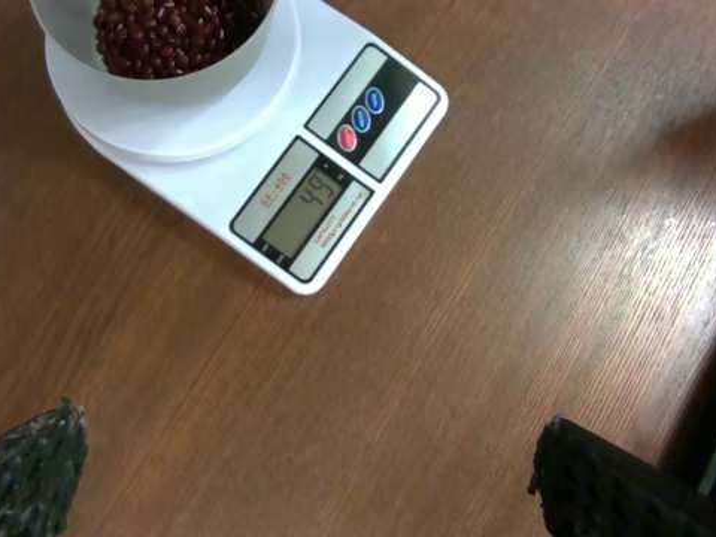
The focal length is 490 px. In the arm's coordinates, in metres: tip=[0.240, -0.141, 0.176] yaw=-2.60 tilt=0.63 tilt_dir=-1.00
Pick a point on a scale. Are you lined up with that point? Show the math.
Scale: at (276, 158)
Spot straight below the gripper: (322, 384)
Offset right in the picture ≈ -0.027 m
Offset up in the picture ≈ 0.127 m
Picture right, in the arm's axes = (cos(yaw), sin(yaw)) = (cos(-2.60), sin(-2.60)) = (-0.857, -0.516)
Picture up, in the arm's axes = (-sin(yaw), cos(yaw)) = (0.516, -0.857)
Move = offset right × picture right + offset up × picture up = -0.027 × (-0.857, -0.516) + 0.127 × (0.516, -0.857) = (0.089, -0.095) m
Goal = tip + move = (0.240, -0.141) + (0.089, -0.095) = (0.329, -0.236) m
Distance to move = √(0.089² + (-0.095)²) = 0.130 m
Lined up (within 0.02 m)? 0.130 ≥ 0.02, so no
